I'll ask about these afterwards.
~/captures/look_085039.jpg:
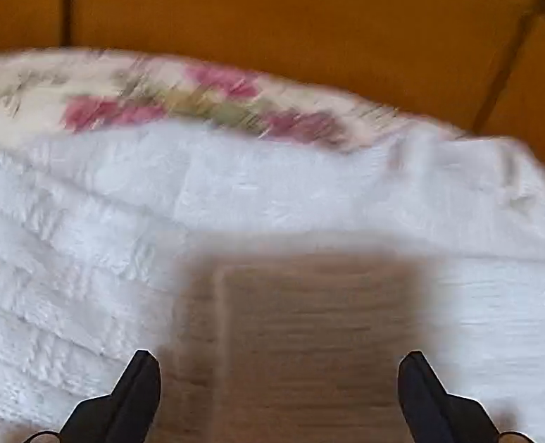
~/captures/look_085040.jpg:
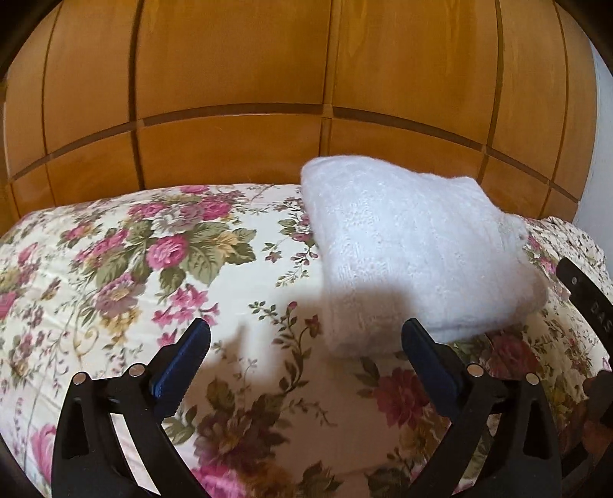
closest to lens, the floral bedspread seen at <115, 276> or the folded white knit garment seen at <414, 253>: the folded white knit garment
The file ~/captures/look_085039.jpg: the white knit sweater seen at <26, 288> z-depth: 12 cm
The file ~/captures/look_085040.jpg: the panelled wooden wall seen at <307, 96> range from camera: 34 cm
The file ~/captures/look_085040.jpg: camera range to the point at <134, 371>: 6 cm
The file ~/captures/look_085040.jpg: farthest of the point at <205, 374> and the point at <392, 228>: the point at <392, 228>
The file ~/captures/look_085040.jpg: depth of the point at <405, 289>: 13 cm
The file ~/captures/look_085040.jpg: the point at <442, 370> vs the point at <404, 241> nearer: the point at <442, 370>
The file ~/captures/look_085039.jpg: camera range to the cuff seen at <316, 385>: 12 cm
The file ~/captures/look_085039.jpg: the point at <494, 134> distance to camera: 38 cm
